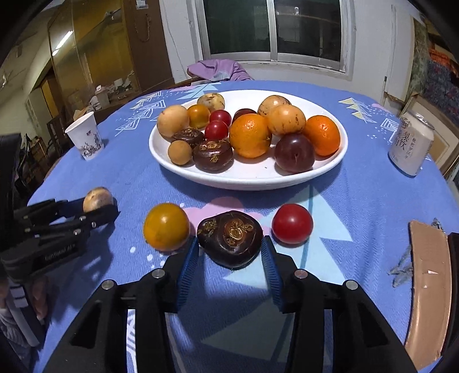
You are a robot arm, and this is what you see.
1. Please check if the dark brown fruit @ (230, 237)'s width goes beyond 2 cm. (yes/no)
yes
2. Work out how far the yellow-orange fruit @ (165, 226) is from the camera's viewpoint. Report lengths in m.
0.118 m
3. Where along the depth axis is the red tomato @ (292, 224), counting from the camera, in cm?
11.7 cm
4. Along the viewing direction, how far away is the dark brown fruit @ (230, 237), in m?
0.115 m
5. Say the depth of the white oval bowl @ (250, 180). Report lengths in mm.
128 mm
